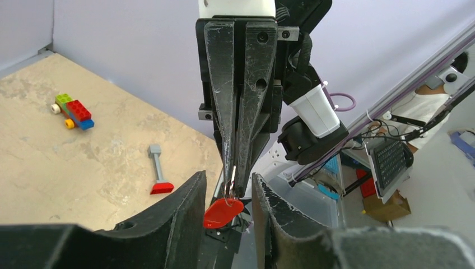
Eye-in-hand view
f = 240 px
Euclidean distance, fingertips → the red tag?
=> 37 millimetres
